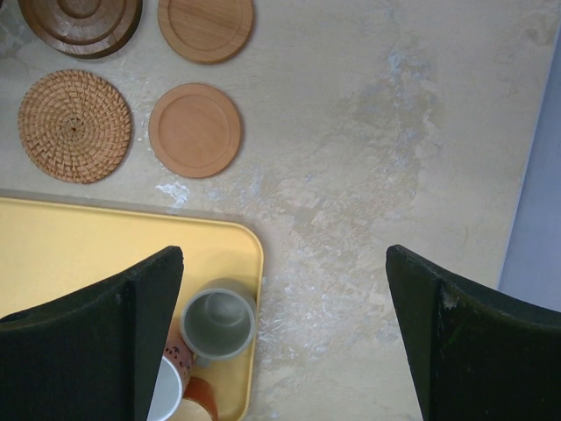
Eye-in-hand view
<question>How far does the hand have to reach forward to get level with the woven disc @ x=74, y=117?</question>
<answer>Around 7.8 inches</answer>
<question>Which lies nearer to the arm's fingertips, the grey cup or the yellow tray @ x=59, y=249?</question>
<answer>The grey cup</answer>
<question>how far is the woven disc @ x=74, y=117 off the gripper centerline, left or right?</question>
<answer>Left 8.0 inches</answer>
